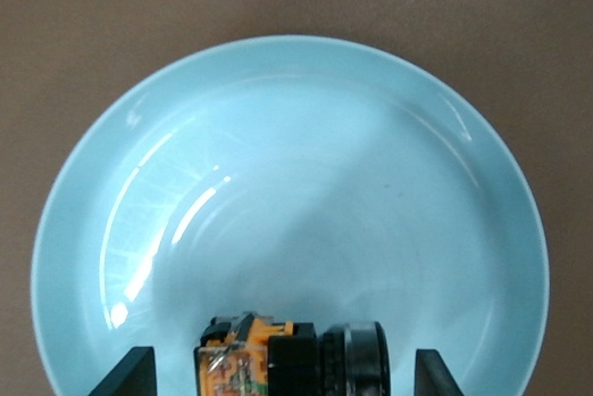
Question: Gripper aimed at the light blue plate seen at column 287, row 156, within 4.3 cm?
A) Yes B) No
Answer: B

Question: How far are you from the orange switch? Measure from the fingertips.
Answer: 1.6 cm.

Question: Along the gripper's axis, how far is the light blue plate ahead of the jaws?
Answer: 0.9 cm.

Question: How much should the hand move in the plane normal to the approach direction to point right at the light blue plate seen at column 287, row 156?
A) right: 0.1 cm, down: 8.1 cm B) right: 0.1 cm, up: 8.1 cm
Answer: B

